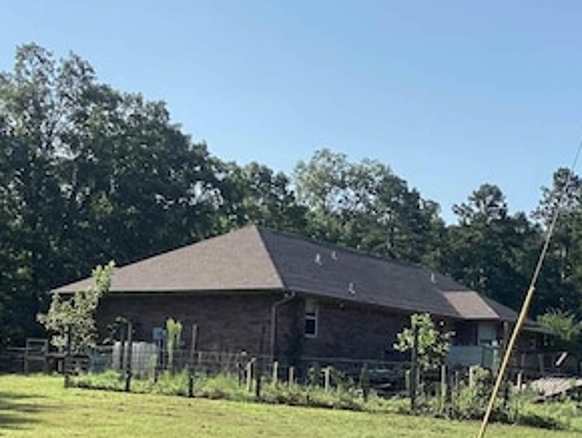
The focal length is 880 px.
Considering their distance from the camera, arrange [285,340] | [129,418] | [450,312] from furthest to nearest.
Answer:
1. [450,312]
2. [285,340]
3. [129,418]

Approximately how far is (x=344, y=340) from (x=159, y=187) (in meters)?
25.4

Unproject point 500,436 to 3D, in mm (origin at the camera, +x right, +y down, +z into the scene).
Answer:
(4137, 4327, 16905)

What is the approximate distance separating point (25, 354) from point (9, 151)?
14534 mm

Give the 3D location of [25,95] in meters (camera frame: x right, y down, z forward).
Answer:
(-14.67, -6.84, 52.91)

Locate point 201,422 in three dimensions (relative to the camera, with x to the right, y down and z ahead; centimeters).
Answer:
(-170, 396, 1734)

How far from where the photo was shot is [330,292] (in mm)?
31887

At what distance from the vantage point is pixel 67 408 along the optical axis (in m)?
19.3

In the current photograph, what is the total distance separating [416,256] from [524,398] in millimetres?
48856

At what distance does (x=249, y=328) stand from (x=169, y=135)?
27.3 meters

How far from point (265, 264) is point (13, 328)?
19.5 meters

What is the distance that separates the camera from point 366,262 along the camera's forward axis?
39.0 m

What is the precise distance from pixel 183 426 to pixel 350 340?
666 inches

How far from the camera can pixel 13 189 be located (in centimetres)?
5071

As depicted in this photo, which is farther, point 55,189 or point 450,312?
point 55,189

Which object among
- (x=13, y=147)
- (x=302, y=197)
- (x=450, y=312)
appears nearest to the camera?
(x=450, y=312)

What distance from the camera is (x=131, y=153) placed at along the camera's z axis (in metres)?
54.4

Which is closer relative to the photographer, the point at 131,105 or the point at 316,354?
the point at 316,354

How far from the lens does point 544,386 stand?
93.5ft

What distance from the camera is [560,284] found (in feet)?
214

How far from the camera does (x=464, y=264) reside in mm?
66523

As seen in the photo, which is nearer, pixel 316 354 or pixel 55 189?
pixel 316 354

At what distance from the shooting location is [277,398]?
2337 centimetres
